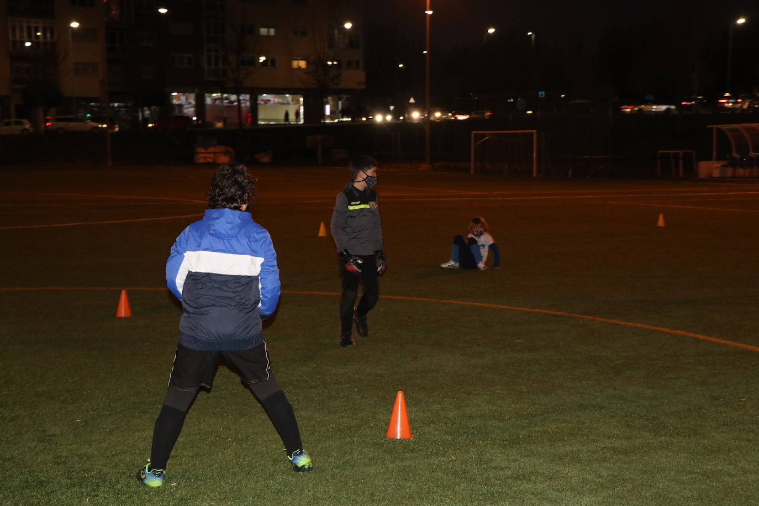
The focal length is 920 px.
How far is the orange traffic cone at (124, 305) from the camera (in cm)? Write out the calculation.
Opposite edges: (123, 289), (123, 317)
Physical size ≈ 30.3 cm
Apparent size = 317 − 289 = 28 px
Depth = focal length × physical size ÷ apparent size = 920 × 30.3 ÷ 28 = 995.6 cm
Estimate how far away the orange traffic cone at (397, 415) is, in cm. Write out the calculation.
Opposite edges: (399, 391), (399, 439)
Physical size ≈ 29.4 cm
Apparent size = 439 − 391 = 48 px
Depth = focal length × physical size ÷ apparent size = 920 × 29.4 ÷ 48 = 563.5 cm
